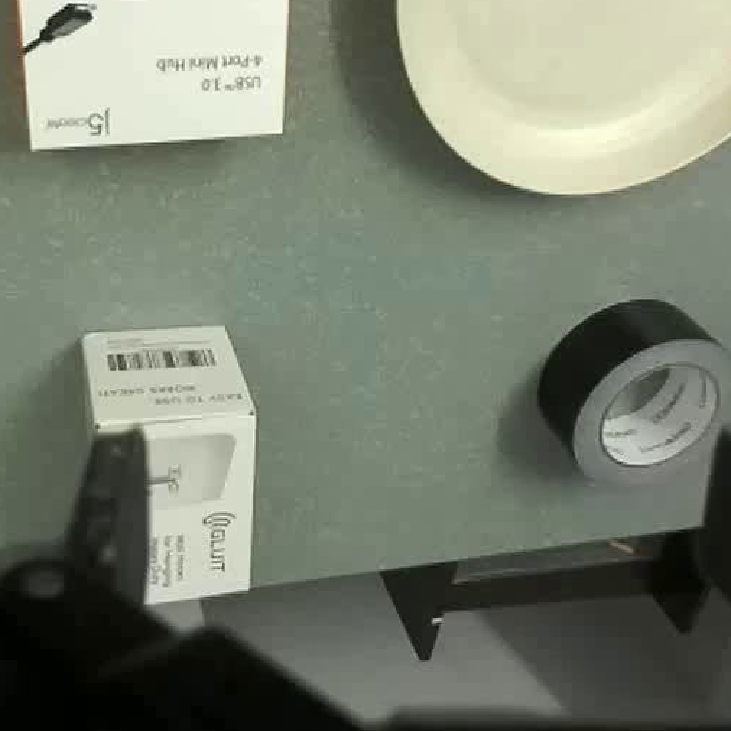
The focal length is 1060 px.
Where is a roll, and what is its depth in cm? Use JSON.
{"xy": [659, 421], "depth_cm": 72.3}
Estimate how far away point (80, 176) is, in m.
0.575
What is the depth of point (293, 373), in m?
0.671
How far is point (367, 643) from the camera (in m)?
1.167
